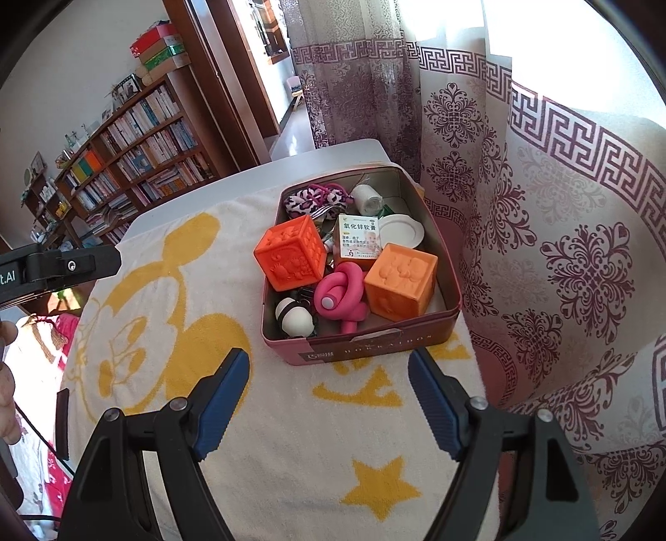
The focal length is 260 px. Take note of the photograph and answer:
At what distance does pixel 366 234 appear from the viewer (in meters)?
0.260

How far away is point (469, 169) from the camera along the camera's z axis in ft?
1.452

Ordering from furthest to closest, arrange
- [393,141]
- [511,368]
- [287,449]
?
[393,141] → [511,368] → [287,449]

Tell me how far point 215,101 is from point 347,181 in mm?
1378

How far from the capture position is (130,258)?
48.8 centimetres

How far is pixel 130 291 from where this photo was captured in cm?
40.9

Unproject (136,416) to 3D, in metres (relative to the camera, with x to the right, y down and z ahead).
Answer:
(-0.067, 0.047, 0.062)

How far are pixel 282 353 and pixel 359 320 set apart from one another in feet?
0.263

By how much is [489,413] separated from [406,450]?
0.154 meters

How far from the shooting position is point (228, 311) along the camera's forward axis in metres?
0.316

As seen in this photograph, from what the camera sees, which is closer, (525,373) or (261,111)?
(525,373)

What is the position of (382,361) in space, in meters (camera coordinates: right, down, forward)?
(0.052, 0.074, 0.233)

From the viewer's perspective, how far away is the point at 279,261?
244 mm

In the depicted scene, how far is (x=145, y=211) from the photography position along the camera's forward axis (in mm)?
1524

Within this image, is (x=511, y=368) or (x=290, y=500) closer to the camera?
(x=290, y=500)

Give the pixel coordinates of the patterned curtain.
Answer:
(583,270)

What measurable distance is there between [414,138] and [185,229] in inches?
22.86

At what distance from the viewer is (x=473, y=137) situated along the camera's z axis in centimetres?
37.3
